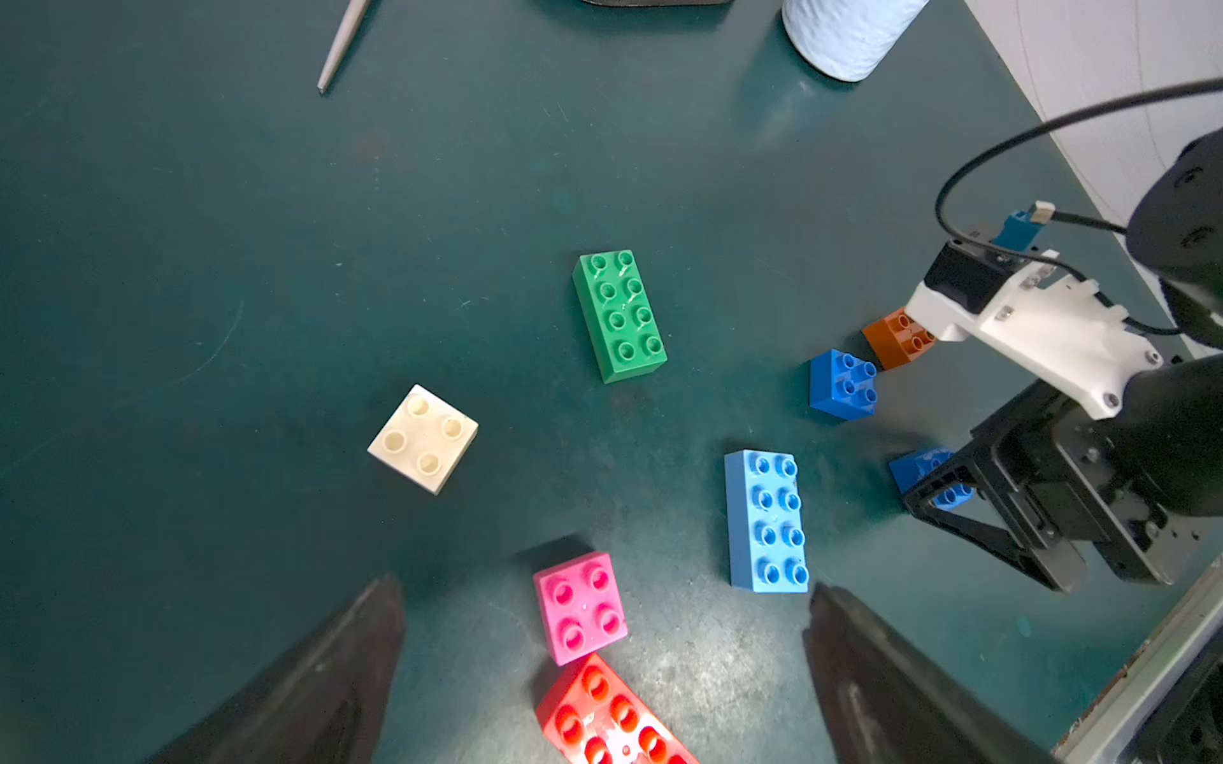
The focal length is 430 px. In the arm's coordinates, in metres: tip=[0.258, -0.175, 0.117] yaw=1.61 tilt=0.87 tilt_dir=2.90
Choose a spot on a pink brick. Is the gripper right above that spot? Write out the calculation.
Pink brick: pixel (580, 607)
Going straight down, the gripper lands at: (539, 582)
Offset right in the image ≈ 0.017 m
Offset up in the image ≈ -0.010 m
Image right, in the arm's axes = (cos(yaw), sin(yaw)) = (cos(1.61), sin(1.61)) = (-0.039, 0.999)
Image up, in the arm's axes = (-sin(yaw), cos(yaw)) = (-0.999, -0.039)
Move = offset right × image right + offset up × image up = 0.017 × (-0.039, 0.999) + (-0.010) × (-0.999, -0.039) = (0.009, 0.017) m
Target = tip + move = (0.258, -0.175) + (0.009, 0.017) = (0.267, -0.158) m
Distance to move = √(0.009² + 0.017²) = 0.019 m
Lined up (within 0.02 m)? 0.019 < 0.02, so yes
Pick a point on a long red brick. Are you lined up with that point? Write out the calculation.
Long red brick: pixel (609, 718)
Going straight down, the gripper lands at: (539, 582)
Offset right in the image ≈ 0.029 m
Offset up in the image ≈ -0.047 m
Image right, in the arm's axes = (cos(yaw), sin(yaw)) = (cos(1.61), sin(1.61)) = (-0.039, 0.999)
Image up, in the arm's axes = (-sin(yaw), cos(yaw)) = (-0.999, -0.039)
Move = offset right × image right + offset up × image up = 0.029 × (-0.039, 0.999) + (-0.047) × (-0.999, -0.039) = (0.046, 0.031) m
Target = tip + move = (0.258, -0.175) + (0.046, 0.031) = (0.304, -0.144) m
Distance to move = √(0.046² + 0.031²) = 0.055 m
Lined up (within 0.02 m)? 0.055 ≥ 0.02, so no
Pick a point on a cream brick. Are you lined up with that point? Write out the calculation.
Cream brick: pixel (422, 438)
Going straight down, the gripper lands at: (539, 582)
Offset right in the image ≈ -0.052 m
Offset up in the image ≈ 0.052 m
Image right, in the arm's axes = (cos(yaw), sin(yaw)) = (cos(1.61), sin(1.61)) = (-0.039, 0.999)
Image up, in the arm's axes = (-sin(yaw), cos(yaw)) = (-0.999, -0.039)
Move = offset right × image right + offset up × image up = -0.052 × (-0.039, 0.999) + 0.052 × (-0.999, -0.039) = (-0.050, -0.054) m
Target = tip + move = (0.258, -0.175) + (-0.050, -0.054) = (0.208, -0.229) m
Distance to move = √((-0.050)² + (-0.054)²) = 0.074 m
Lined up (within 0.02 m)? 0.074 ≥ 0.02, so no
